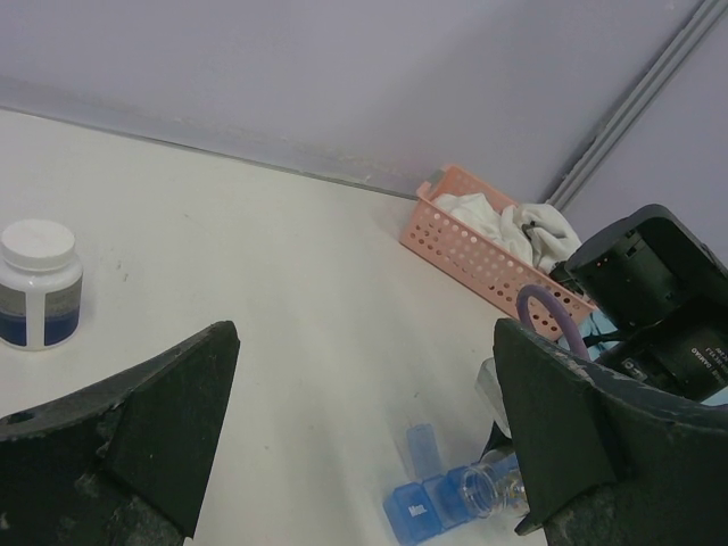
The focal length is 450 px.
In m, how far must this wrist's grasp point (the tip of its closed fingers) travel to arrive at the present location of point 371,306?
0.369

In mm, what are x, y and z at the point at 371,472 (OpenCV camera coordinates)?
(0, 163, 359)

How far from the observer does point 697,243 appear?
262 mm

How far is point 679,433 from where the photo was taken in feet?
0.198

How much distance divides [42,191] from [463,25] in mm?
581

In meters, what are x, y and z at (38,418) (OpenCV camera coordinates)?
(-0.056, 0.024, 0.073)

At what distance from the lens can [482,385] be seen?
0.844 ft

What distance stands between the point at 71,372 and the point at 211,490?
0.433ft

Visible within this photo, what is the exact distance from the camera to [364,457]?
1.200 ft

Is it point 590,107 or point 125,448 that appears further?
point 590,107

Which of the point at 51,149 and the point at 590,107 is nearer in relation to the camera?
the point at 51,149

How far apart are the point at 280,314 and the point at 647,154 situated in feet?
2.504

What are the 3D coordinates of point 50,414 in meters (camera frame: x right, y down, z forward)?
(-0.055, 0.025, 0.076)

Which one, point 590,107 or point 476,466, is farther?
point 590,107

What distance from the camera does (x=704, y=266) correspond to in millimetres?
261

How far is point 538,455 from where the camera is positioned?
110 millimetres

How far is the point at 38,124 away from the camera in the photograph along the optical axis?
0.501m

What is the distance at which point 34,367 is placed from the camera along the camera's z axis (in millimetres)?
306

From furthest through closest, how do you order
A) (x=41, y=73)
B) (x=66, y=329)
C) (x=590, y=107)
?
(x=590, y=107), (x=41, y=73), (x=66, y=329)

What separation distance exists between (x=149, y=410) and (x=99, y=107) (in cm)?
60.6

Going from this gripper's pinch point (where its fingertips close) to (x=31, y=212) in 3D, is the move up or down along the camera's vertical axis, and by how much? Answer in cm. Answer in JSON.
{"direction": "up", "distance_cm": 7.5}

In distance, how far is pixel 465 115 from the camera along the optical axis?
76.1 centimetres

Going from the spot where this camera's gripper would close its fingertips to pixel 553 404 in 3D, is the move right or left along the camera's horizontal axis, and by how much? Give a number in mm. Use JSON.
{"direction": "right", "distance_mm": 44}

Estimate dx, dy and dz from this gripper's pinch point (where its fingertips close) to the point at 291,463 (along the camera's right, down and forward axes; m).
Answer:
(-0.058, 0.126, 0.186)

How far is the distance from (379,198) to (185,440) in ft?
2.145

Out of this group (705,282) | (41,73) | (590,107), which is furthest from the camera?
(590,107)

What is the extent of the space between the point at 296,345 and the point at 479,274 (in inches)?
12.11
